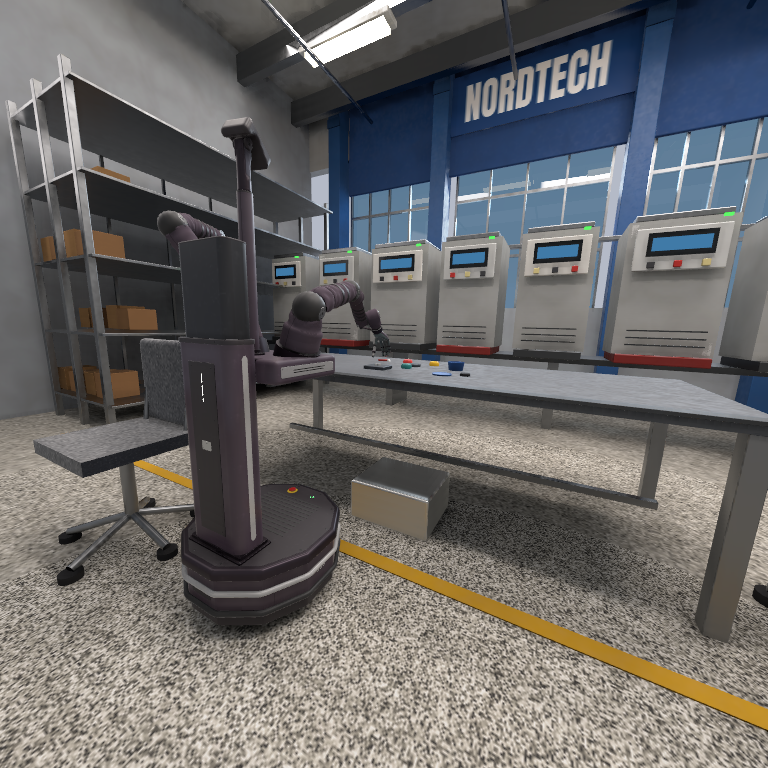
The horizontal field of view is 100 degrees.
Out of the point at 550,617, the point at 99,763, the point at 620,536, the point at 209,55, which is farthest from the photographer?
the point at 209,55

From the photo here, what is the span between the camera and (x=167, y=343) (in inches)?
61.33

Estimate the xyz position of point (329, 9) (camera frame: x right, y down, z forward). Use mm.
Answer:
(-723, -4965, 4228)

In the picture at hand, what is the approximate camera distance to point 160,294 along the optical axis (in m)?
4.458

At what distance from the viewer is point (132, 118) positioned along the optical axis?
290.7 cm

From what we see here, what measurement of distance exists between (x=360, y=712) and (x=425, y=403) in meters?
3.697

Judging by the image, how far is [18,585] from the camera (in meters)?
1.260

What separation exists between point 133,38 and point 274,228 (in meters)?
2.577

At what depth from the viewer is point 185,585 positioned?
115.8 centimetres

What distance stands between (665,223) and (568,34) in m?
3.624

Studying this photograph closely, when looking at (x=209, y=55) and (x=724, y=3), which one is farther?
(x=209, y=55)

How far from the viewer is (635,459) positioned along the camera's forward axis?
105.49 inches

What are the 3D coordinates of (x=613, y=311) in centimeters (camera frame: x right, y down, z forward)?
(213.4, -67.4, 296.6)

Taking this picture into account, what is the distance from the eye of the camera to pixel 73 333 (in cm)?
299.5

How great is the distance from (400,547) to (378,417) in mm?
2221

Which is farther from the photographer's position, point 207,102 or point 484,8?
point 207,102

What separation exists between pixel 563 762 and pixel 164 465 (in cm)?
259.4

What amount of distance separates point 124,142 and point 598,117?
5.834 metres

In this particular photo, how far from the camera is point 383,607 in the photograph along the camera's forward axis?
1.205 metres

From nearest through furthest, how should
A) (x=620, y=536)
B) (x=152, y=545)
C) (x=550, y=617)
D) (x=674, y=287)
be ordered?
(x=550, y=617), (x=152, y=545), (x=620, y=536), (x=674, y=287)

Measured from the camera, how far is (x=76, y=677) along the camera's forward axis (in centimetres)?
94.3

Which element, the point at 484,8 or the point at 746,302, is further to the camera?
the point at 484,8

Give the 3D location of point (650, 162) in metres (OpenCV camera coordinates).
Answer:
(3.368, -2.799, 4.030)
